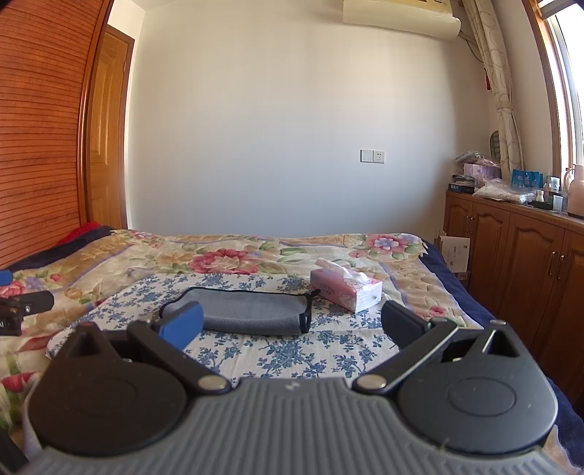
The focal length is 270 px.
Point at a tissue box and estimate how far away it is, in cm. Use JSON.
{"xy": [353, 296], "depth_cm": 54.3}
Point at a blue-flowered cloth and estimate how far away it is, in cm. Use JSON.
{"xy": [343, 344], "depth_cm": 44.0}
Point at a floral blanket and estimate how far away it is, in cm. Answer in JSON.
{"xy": [112, 262], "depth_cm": 79.9}
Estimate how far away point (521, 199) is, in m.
0.96
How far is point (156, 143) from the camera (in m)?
1.82
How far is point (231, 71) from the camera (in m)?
1.65
